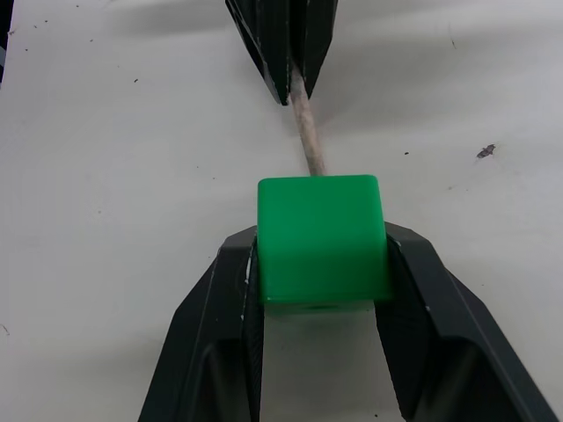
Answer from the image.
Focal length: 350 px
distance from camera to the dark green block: 74 mm
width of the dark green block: 28 mm
